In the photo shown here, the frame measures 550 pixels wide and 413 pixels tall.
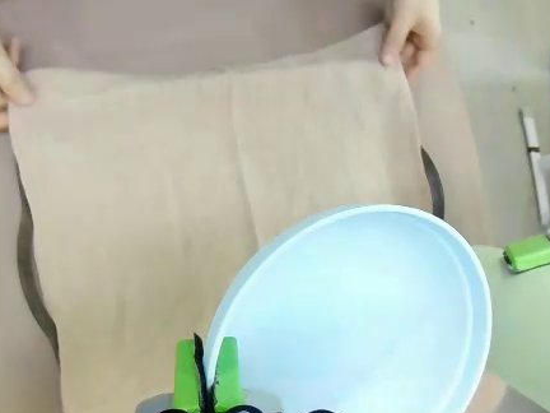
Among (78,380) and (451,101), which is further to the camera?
(451,101)

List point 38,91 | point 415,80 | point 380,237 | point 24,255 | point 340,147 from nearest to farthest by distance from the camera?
point 380,237 < point 24,255 < point 38,91 < point 340,147 < point 415,80

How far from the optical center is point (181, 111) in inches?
16.51

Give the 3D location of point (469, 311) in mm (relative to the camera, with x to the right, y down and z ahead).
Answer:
(77, 40, 167)

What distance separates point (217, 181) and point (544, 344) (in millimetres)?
316

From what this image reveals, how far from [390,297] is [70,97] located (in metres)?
0.35

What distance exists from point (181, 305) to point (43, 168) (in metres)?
0.17

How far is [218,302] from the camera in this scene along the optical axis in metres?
0.41

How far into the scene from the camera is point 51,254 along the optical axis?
1.188 feet

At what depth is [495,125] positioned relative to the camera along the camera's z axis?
1.72m

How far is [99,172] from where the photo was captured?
38.9cm

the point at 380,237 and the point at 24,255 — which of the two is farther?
the point at 24,255

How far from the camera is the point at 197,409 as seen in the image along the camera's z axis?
11.1 centimetres

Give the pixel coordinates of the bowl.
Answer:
(358, 321)

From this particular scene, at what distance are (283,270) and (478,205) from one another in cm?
45.4

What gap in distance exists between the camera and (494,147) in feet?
5.60

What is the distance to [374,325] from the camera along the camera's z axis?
17.1 cm

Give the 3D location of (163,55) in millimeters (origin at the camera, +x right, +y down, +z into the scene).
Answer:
(-108, -149, 429)
